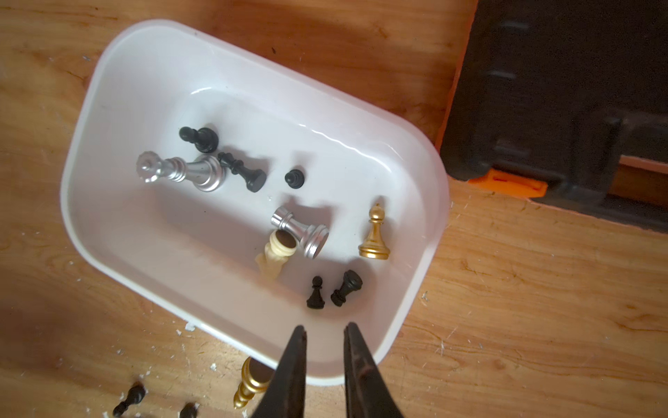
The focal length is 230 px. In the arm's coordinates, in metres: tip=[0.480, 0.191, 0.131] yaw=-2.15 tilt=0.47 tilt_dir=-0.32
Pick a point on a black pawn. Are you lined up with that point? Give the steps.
Black pawn: at (351, 285)
Where the gripper would land: (344, 264)
Gap right in the image ≈ 0.006 m
Gap up in the image ≈ -0.013 m
Image right, in the arm's axes = (cos(yaw), sin(yaw)) = (cos(-2.15), sin(-2.15)) = (-0.547, -0.837)
Image up, in the arm's axes = (-sin(yaw), cos(yaw)) = (0.837, -0.547)
Move = gap right * image right + gap up * image up = 0.006 * (-0.547, -0.837) + (-0.013) * (0.837, -0.547) = (-0.014, 0.002) m
Target = tip + move = (0.480, 0.191) + (-0.014, 0.002) = (0.466, 0.193) m
Length of the move = sqrt((-0.014)^2 + 0.002^2) = 0.014 m
Lined up (within 0.02 m)? 0.014 < 0.02, so yes
